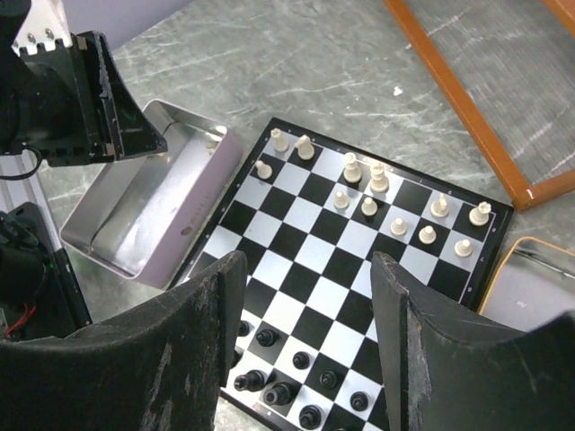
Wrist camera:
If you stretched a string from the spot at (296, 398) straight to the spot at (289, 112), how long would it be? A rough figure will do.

317 mm

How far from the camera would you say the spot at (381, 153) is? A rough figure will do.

431 mm

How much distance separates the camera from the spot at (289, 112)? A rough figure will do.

479 mm

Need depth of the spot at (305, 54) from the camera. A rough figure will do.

505 mm

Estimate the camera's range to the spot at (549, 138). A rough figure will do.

388 mm

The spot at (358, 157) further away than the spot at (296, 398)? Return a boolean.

true

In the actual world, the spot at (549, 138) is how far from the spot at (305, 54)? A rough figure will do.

308 mm

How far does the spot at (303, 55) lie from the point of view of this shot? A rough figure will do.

506 mm

